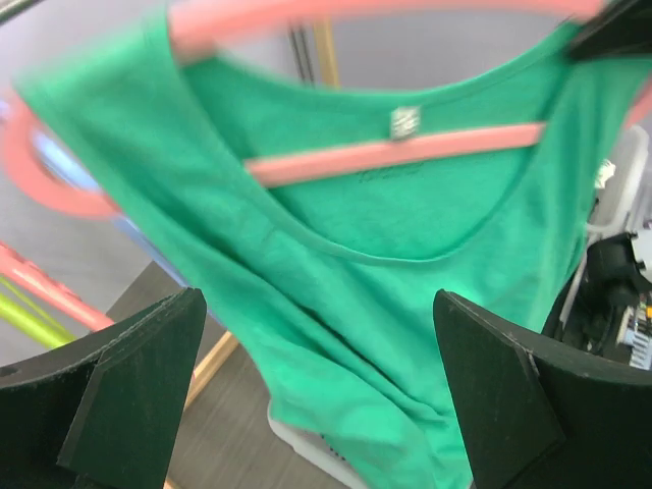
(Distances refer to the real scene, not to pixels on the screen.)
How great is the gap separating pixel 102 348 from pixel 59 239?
0.701 meters

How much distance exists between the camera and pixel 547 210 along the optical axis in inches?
12.02

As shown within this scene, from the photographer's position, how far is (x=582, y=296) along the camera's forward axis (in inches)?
25.08

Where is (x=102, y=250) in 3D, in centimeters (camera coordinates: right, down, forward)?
(-41.7, 0.6, 73.8)

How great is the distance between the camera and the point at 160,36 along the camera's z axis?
186 mm

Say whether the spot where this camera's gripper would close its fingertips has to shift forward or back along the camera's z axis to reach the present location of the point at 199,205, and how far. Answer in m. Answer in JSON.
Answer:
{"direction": "forward", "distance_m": 0.091}

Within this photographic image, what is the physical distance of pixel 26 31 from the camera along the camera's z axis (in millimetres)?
520

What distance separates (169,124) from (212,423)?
1.867 ft

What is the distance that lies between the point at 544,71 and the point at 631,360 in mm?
542

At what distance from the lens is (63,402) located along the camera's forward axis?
6.8 cm

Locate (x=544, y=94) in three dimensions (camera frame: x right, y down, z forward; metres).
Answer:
(0.144, -0.101, 0.261)

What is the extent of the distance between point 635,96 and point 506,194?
0.328 feet

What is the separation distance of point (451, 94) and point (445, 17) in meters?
0.612

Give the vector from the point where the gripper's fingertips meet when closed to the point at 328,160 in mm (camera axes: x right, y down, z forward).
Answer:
(4, -72, 100)

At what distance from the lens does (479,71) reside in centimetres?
78.2

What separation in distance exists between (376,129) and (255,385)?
540 millimetres

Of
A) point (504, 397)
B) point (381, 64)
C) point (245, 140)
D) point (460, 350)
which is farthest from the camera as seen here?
point (381, 64)

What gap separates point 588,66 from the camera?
253 mm

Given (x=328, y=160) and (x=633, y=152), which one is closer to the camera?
(x=328, y=160)

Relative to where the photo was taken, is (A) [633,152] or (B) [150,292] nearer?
(A) [633,152]

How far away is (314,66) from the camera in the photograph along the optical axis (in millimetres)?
1008

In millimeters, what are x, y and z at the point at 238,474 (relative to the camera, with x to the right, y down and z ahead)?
(-133, 344, 600)

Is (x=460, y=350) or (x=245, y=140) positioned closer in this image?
(x=460, y=350)

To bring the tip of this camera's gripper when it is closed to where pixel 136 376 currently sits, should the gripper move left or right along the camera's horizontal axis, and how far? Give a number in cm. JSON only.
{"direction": "left", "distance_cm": 4.2}

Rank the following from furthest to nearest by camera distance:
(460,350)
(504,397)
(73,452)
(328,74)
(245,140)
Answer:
(328,74) > (245,140) > (460,350) > (504,397) > (73,452)

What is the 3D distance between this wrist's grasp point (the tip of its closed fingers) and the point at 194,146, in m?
0.124

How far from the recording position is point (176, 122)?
21.2cm
